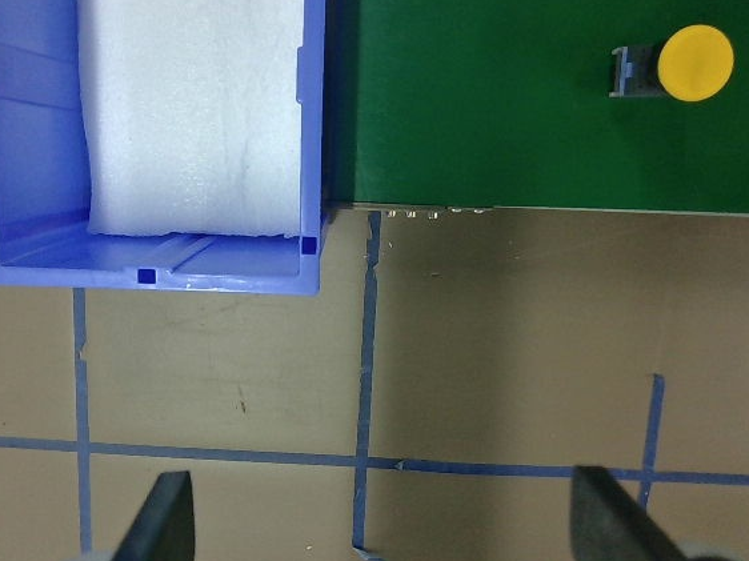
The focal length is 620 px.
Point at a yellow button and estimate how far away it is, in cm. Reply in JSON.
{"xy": [696, 59], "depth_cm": 32.8}
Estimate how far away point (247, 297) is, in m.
0.507
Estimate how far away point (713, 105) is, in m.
0.396
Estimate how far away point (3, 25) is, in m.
0.363
